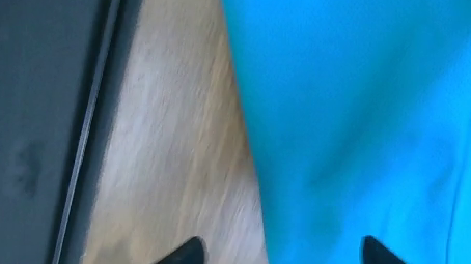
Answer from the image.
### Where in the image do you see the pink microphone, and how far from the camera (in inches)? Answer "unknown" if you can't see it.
unknown

### Give me the fingertip distance to the teal cloth @ (x=378, y=96). Measure in inches. Answer "unknown" if you can't see it.
2.6 inches, roughly.

